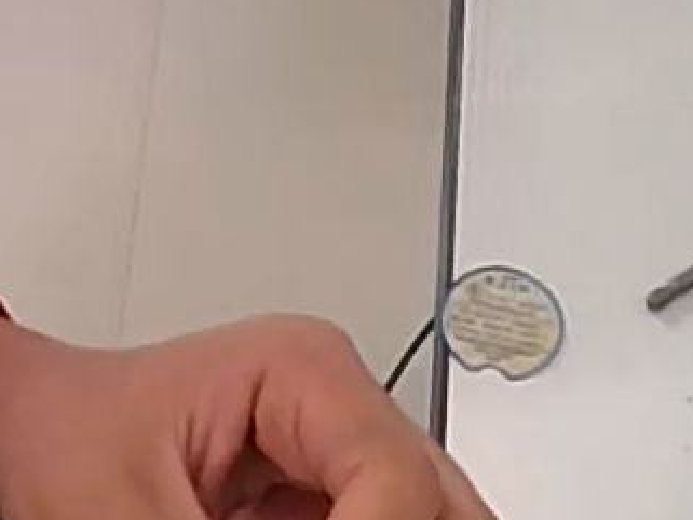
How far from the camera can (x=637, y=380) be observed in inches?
18.22

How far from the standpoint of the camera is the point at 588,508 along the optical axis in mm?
438

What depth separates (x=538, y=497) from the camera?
439 millimetres

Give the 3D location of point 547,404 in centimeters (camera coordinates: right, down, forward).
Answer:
(6.9, 5.0, 45.5)

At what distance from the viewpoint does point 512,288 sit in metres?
0.475

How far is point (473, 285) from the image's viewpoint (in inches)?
18.76

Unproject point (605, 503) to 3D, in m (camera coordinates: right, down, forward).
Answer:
(0.087, 0.082, 0.440)

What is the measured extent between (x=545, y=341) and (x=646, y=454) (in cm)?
5.2

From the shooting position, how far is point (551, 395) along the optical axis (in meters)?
0.457

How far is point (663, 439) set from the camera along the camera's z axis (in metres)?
0.455

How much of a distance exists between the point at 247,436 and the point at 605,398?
217 millimetres

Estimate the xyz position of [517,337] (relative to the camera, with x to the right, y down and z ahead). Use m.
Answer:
(0.060, 0.027, 0.464)

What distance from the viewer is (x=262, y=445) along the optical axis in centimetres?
26.8

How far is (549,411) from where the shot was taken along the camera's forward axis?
0.454m
